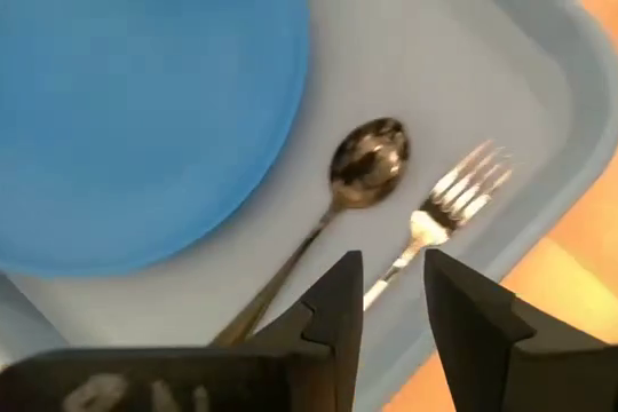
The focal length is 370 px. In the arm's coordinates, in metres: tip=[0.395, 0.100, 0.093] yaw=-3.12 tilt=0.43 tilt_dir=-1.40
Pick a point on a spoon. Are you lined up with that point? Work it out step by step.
Spoon: at (365, 160)
Spot straight below the gripper: (395, 252)
Error right in the picture ~ -0.017 m
Error up in the picture ~ 0.051 m
Picture right, in the arm's axes = (cos(yaw), sin(yaw)) = (cos(-3.12), sin(-3.12)) = (-1.000, -0.022)
Picture up, in the arm's axes = (-sin(yaw), cos(yaw)) = (0.022, -1.000)
Move = error right * picture right + error up * picture up = -0.017 * (-1.000, -0.022) + 0.051 * (0.022, -1.000) = (0.018, -0.051) m
Target = tip + move = (0.395, 0.100) + (0.018, -0.051) = (0.413, 0.049) m
Distance to move = sqrt(0.018**2 + (-0.051)**2) = 0.054 m
Lined up (within 0.02 m)? 0.054 >= 0.02, so no
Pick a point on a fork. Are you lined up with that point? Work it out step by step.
Fork: at (464, 188)
Spot straight below the gripper: (395, 252)
Error right in the picture ~ 0.040 m
Error up in the picture ~ 0.036 m
Picture right, in the arm's axes = (cos(yaw), sin(yaw)) = (cos(-3.12), sin(-3.12)) = (-1.000, -0.022)
Picture up, in the arm's axes = (-sin(yaw), cos(yaw)) = (0.022, -1.000)
Move = error right * picture right + error up * picture up = 0.040 * (-1.000, -0.022) + 0.036 * (0.022, -1.000) = (-0.039, -0.037) m
Target = tip + move = (0.395, 0.100) + (-0.039, -0.037) = (0.356, 0.063) m
Distance to move = sqrt((-0.039)**2 + (-0.037)**2) = 0.054 m
Lined up (within 0.02 m)? 0.054 >= 0.02, so no
